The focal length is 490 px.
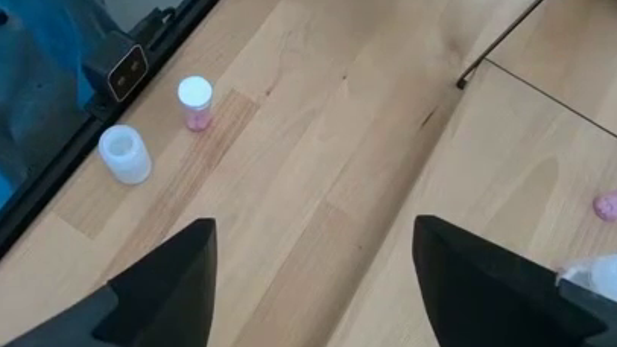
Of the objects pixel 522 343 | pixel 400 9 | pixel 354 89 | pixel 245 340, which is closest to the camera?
pixel 522 343

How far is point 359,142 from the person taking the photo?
1.519 feet

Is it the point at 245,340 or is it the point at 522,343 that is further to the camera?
the point at 245,340

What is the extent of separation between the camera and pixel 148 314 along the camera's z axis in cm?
6.4

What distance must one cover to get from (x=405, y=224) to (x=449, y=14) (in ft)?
0.819

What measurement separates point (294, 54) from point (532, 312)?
432 mm

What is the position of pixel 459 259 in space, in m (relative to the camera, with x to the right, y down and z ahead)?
(0.027, 0.015, 0.091)

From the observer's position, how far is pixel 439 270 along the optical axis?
0.099 meters

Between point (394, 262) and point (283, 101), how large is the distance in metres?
0.178

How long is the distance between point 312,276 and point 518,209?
17.9 centimetres

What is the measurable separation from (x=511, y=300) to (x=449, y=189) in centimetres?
35.0

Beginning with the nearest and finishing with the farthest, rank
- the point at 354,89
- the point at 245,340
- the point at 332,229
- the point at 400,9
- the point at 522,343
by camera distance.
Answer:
1. the point at 522,343
2. the point at 245,340
3. the point at 332,229
4. the point at 354,89
5. the point at 400,9

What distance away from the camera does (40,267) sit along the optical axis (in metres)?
0.387

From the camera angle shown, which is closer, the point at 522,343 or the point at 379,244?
the point at 522,343

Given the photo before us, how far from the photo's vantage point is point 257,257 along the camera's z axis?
0.417m

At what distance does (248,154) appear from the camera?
44.2 cm

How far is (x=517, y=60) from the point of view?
519 millimetres

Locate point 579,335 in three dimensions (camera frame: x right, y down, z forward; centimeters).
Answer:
(3.3, 2.0, 6.3)

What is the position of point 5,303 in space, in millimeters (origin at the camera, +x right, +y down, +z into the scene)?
(-239, 103, 375)

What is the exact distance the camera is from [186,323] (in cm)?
7.7

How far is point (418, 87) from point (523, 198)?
14.3cm

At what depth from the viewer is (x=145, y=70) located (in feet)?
1.402

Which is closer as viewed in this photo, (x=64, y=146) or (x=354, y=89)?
(x=64, y=146)
